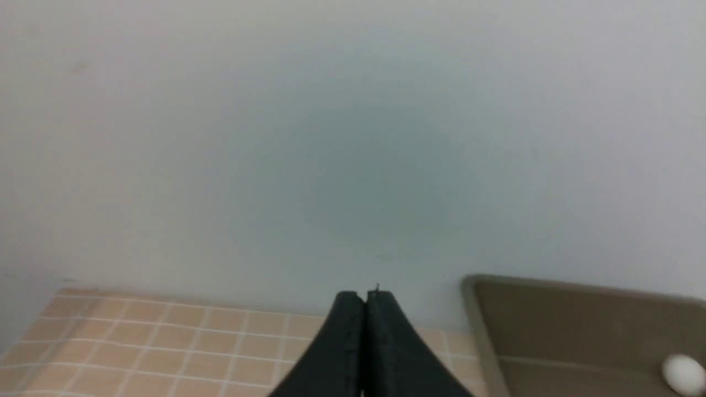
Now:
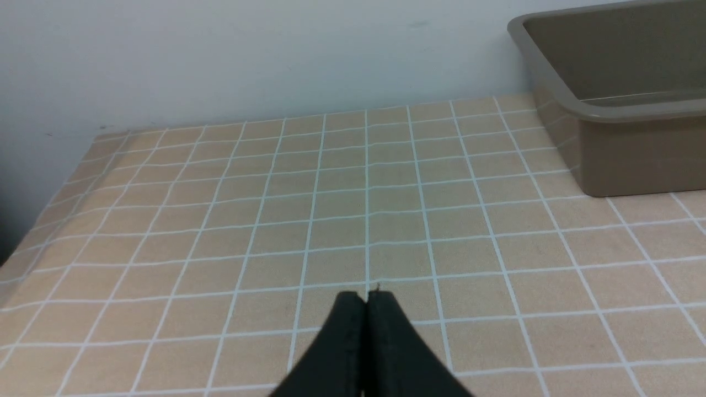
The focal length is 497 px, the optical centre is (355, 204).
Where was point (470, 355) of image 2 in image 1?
out of view
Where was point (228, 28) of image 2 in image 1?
[218, 226]
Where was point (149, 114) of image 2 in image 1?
[120, 279]
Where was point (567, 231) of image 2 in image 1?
out of view
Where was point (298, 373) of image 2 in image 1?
on the gripper
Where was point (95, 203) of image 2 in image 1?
[44, 379]
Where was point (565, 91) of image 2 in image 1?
[500, 390]
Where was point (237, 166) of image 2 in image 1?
[193, 362]
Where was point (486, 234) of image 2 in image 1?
out of view
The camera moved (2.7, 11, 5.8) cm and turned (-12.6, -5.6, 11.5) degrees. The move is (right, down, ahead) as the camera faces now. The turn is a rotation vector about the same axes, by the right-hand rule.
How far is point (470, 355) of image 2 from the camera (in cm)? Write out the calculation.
In image 1: out of view, so can't triangulate
Depth ≈ 29.2 cm
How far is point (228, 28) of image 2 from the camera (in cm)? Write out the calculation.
In image 1: (218, 226)
Lens distortion: small
Without the rotation = (218, 226) rotated by (12.6, 5.6, -11.5) degrees = (264, 139)
Disparity in y = 139 - 28 = 111 px
Pixels from centre = 139 - 204 = -65 px
Depth = (focal length * move down - pixels from centre * move ahead) / disparity = (497 * 11 - (-65) * 5.8) / 111 = (5467 - (-377)) / 111 = 5844 / 111 = 52.6 cm
